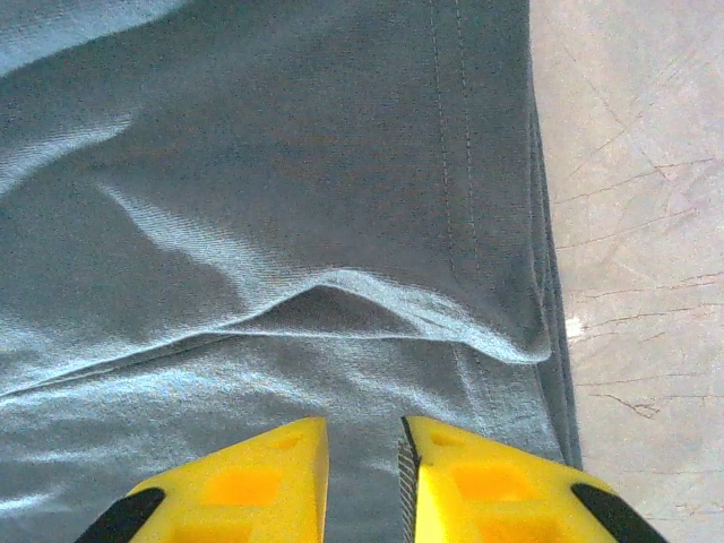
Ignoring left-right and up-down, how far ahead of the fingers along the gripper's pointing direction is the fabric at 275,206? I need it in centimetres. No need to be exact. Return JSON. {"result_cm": 5}
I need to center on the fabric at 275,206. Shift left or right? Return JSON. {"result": "left"}
